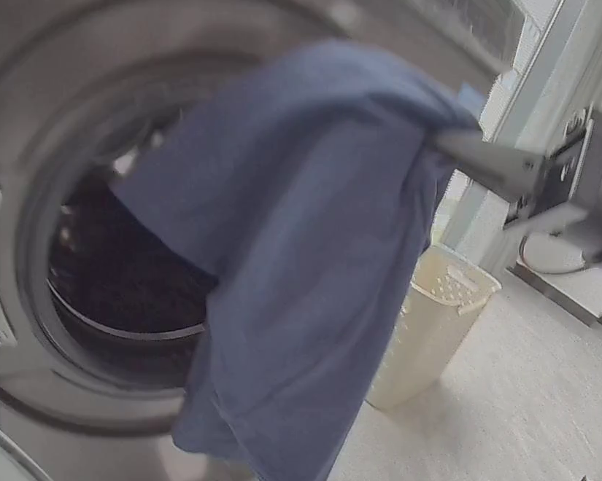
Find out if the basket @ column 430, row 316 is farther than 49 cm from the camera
yep
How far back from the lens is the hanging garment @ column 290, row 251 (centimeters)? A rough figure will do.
About 21 cm from the camera.
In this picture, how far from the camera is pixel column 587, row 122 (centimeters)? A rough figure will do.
It's about 16 cm away.
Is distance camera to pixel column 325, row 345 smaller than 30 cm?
yep
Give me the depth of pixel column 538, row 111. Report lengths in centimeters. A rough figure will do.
It's about 165 cm away.
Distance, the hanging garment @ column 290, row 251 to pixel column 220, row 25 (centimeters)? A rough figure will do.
approx 17 cm
